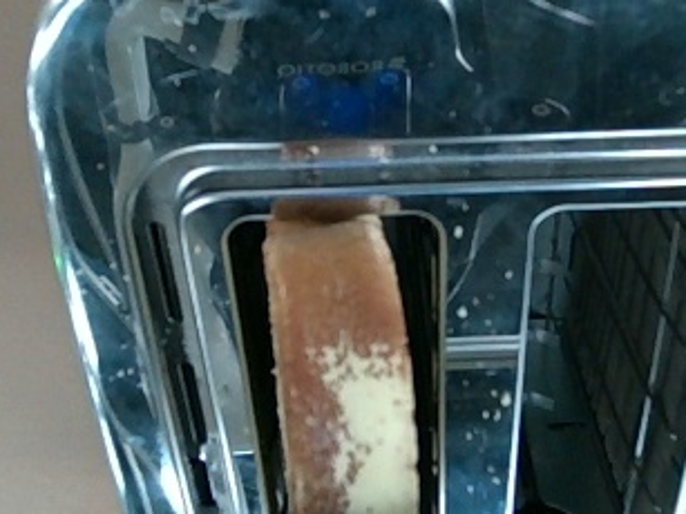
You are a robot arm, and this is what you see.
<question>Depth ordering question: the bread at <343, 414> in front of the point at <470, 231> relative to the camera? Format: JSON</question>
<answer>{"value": true}</answer>
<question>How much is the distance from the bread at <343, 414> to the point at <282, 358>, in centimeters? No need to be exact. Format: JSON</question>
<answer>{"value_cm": 1}</answer>
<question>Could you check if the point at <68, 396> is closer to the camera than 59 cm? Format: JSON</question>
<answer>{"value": true}</answer>
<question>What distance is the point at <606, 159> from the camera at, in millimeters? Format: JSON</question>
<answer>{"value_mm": 136}</answer>
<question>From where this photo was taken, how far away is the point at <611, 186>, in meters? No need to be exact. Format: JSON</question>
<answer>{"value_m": 0.14}</answer>
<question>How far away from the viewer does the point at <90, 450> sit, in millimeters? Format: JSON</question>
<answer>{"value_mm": 424}</answer>
